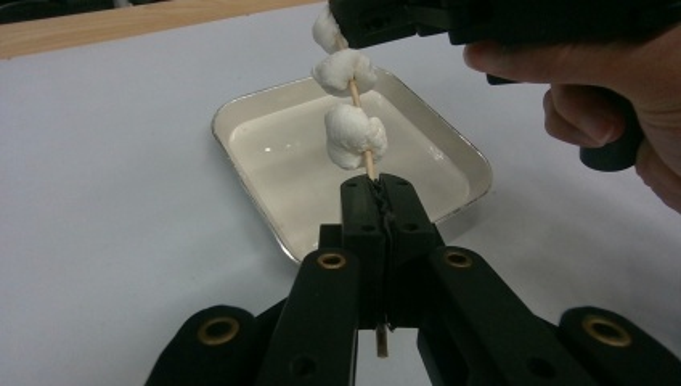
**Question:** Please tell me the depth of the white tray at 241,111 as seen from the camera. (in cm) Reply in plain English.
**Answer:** Looking through the camera, the white tray at 241,111 is about 25.1 cm away.

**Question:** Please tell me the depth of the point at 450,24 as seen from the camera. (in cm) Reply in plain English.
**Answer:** Looking through the camera, the point at 450,24 is about 12.4 cm away.

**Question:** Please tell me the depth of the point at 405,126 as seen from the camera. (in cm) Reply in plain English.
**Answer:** Looking through the camera, the point at 405,126 is about 27.4 cm away.

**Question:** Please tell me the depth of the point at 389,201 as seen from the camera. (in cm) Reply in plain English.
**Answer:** Looking through the camera, the point at 389,201 is about 9.5 cm away.

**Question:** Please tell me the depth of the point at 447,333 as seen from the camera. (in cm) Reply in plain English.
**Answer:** Looking through the camera, the point at 447,333 is about 6.5 cm away.

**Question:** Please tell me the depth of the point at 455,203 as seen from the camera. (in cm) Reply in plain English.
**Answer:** Looking through the camera, the point at 455,203 is about 23.4 cm away.

